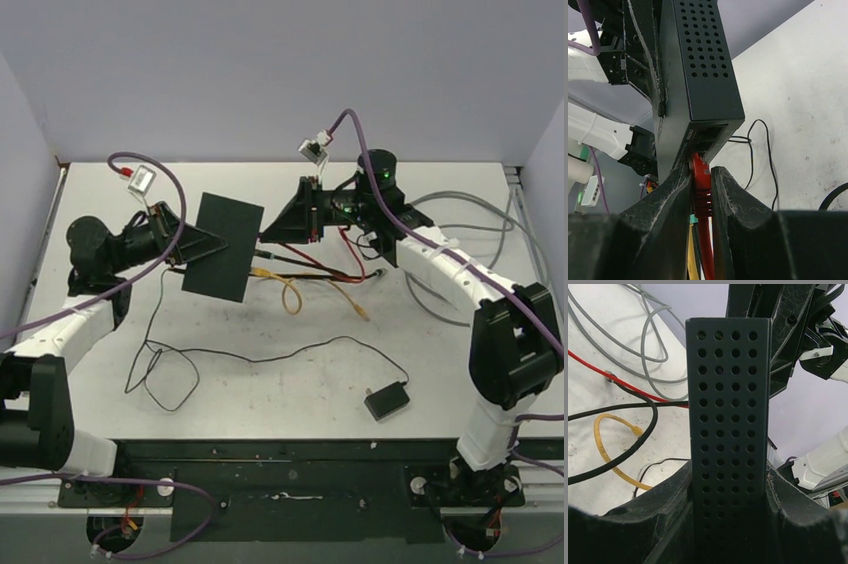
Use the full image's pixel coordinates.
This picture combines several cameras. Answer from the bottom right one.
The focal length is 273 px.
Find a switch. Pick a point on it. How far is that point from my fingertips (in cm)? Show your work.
Where the fingertips would meet: at (731, 459), depth ≈ 14.9 cm
Switch: at (729, 419), depth ≈ 8.6 cm
Forward = object depth − fingertip depth = 8.6 − 14.9 = -6.3 cm
Right of the fingertips ≈ 0.2 cm
Down from the fingertips ≈ -2.0 cm
Distance = √(forward² + right² + down²) = √((-6.3)² + 0.2² + (-2.0)²) = 6.6 cm
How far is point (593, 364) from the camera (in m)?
0.484
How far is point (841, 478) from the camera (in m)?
0.947
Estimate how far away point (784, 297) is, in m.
0.205
